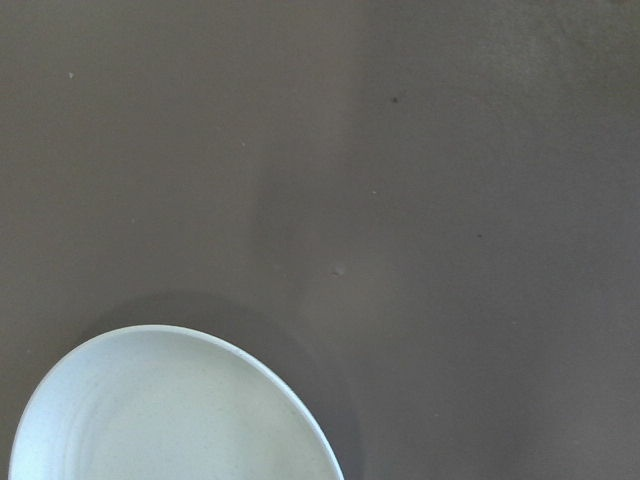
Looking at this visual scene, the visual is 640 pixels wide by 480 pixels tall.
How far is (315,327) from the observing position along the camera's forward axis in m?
0.25

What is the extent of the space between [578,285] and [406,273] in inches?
3.14

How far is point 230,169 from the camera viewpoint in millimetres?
258

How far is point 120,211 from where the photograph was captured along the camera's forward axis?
0.28m

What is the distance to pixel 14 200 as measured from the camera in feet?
0.97

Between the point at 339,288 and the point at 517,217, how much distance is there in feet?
0.31

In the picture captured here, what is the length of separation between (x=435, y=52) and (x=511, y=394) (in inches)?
6.80

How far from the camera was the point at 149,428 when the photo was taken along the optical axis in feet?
0.89

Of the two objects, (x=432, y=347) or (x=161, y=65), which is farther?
(x=161, y=65)

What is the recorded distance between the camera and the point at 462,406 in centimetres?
23.0

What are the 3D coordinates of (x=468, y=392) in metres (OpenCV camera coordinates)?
(0.073, 0.076, 0.229)

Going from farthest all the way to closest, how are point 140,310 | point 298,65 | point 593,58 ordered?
point 140,310, point 298,65, point 593,58

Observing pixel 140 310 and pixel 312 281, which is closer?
pixel 312 281

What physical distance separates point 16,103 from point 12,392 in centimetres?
18.7

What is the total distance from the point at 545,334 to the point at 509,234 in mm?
50

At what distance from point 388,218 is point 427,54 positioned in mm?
85

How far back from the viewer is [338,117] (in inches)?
9.58

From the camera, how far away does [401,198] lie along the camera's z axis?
236mm

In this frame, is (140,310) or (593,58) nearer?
(593,58)

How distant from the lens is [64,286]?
28.7cm

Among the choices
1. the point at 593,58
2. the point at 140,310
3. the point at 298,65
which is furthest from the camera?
the point at 140,310

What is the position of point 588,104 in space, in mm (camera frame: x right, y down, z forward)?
(125, -63, 215)

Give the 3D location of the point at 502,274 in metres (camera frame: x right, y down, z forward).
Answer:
(0.088, 0.018, 0.225)
